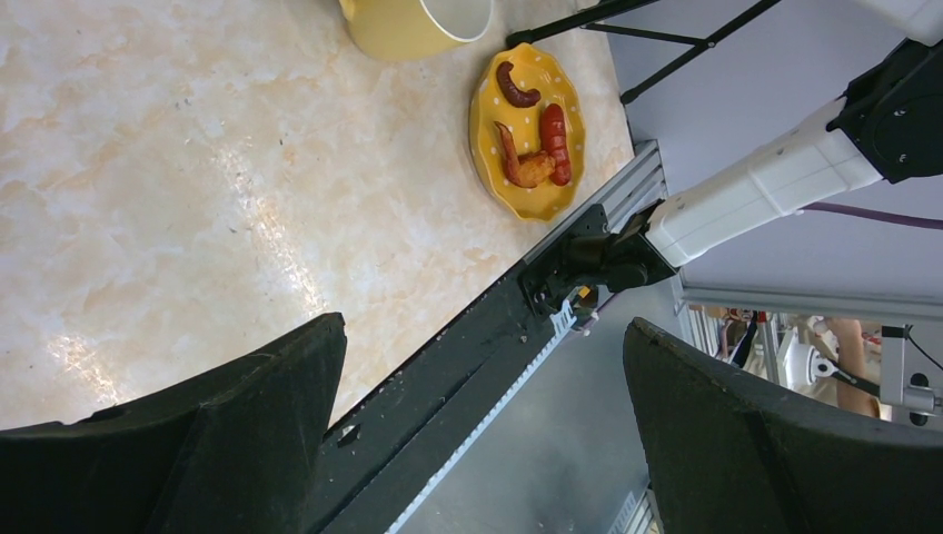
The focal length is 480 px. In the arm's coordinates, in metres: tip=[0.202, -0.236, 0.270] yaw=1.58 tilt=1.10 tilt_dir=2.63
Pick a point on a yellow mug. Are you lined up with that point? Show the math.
Yellow mug: pixel (412, 22)
Going straight down, the gripper lands at: (218, 296)
Error right in the picture ≈ 0.098 m
Error up in the picture ≈ 0.195 m
Picture right, in the arm's axes = (cos(yaw), sin(yaw)) = (cos(1.58), sin(1.58)) = (-0.009, 1.000)
Picture up, in the arm's axes = (-sin(yaw), cos(yaw)) = (-1.000, -0.009)
Move = error right · picture right + error up · picture up = 0.098 · (-0.009, 1.000) + 0.195 · (-1.000, -0.009) = (-0.196, 0.096) m
Target = tip + move = (0.202, -0.236) + (-0.196, 0.096) = (0.006, -0.140) m
Length of the move = √((-0.196)² + 0.096²) = 0.218 m
Lined up (within 0.02 m)? 0.218 ≥ 0.02, so no
